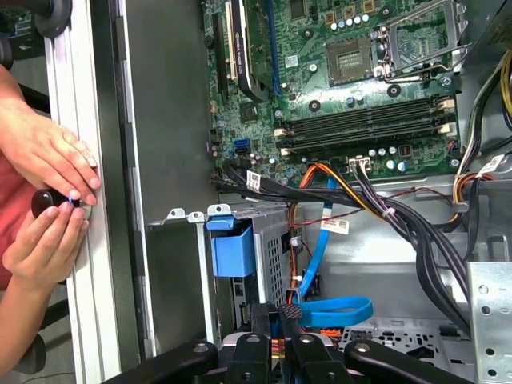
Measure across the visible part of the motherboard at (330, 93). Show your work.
Physical size ≈ 25.0 cm
Edges: (210, 93), (456, 93)
Apparent size = 456 - 210 = 246 px
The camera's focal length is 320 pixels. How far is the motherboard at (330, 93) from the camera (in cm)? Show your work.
Distance = focal length · physical size / apparent size = 320 · 25.0 / 246 = 32.5 cm
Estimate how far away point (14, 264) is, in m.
0.428
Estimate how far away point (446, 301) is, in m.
0.192
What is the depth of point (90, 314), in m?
0.479
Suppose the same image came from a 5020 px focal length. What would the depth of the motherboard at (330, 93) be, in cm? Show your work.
Distance = focal length · physical size / apparent size = 5020 · 25.0 / 246 = 510.2 cm
